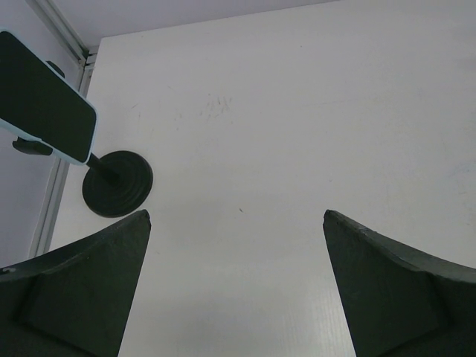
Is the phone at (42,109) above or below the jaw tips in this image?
above
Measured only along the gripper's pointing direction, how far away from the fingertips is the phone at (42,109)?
145 millimeters
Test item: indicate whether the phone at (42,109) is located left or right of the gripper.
left
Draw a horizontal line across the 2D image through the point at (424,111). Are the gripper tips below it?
yes
